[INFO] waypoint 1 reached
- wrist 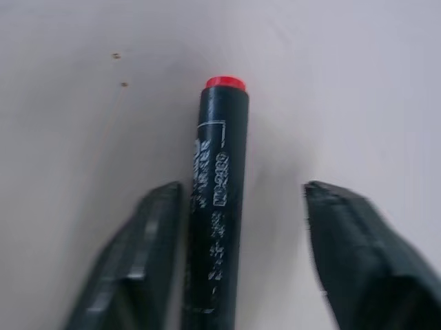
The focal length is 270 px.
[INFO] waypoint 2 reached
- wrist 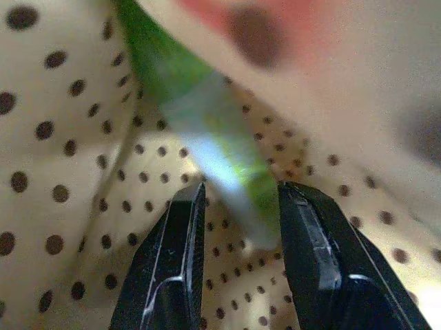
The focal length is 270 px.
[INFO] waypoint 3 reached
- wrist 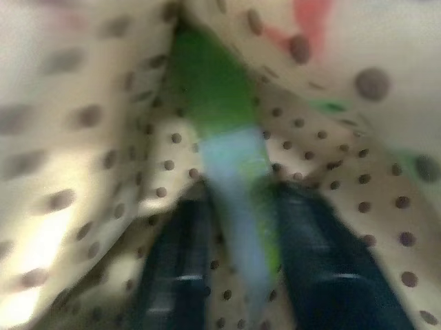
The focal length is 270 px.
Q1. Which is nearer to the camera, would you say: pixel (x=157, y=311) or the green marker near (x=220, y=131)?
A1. Pixel (x=157, y=311) is nearer.

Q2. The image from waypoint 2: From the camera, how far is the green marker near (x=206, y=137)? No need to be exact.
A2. Maybe 0.11 meters.

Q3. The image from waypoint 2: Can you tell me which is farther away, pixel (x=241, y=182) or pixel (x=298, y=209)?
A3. Pixel (x=241, y=182) is further.

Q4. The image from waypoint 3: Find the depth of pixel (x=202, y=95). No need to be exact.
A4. Its depth is about 0.09 meters.

